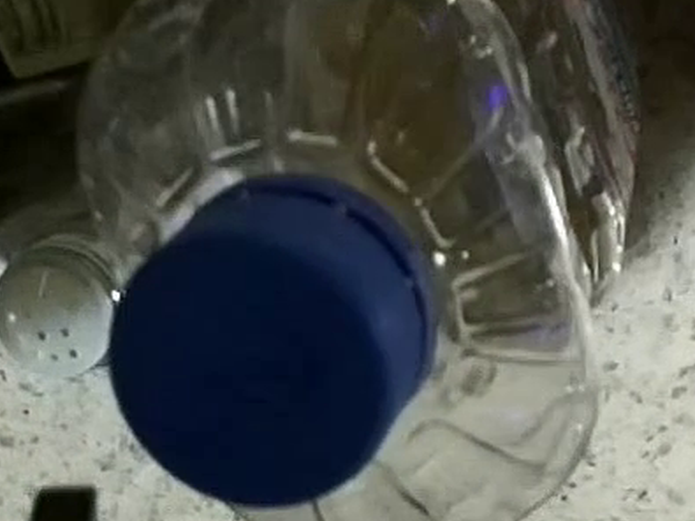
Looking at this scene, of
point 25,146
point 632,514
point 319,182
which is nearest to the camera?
point 319,182

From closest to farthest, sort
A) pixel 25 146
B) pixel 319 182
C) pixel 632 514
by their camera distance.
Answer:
pixel 319 182
pixel 25 146
pixel 632 514

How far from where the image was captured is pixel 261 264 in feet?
0.526

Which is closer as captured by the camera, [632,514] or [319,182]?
[319,182]

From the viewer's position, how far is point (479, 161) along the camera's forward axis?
193 millimetres

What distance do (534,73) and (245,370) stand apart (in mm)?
118

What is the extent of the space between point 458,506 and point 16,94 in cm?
17.6

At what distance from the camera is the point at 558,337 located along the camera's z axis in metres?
0.202

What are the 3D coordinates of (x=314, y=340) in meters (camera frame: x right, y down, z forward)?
(-0.004, 0.010, 0.161)

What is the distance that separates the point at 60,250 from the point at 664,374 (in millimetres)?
200

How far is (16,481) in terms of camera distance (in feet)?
1.680

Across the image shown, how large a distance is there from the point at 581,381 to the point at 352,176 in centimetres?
5.2

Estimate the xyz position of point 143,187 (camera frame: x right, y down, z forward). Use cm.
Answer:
(-3.2, -1.1, 19.9)

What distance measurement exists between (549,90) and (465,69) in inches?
3.15

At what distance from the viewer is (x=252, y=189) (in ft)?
0.582

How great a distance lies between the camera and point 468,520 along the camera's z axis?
0.208 m

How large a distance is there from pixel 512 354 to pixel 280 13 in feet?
0.199

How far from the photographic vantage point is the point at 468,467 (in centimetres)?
20.1

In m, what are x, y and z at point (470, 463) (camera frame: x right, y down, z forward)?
(0.019, 0.032, 0.201)

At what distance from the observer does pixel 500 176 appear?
19.6cm

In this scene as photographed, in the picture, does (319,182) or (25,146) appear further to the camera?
(25,146)

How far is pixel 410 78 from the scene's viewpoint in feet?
0.619
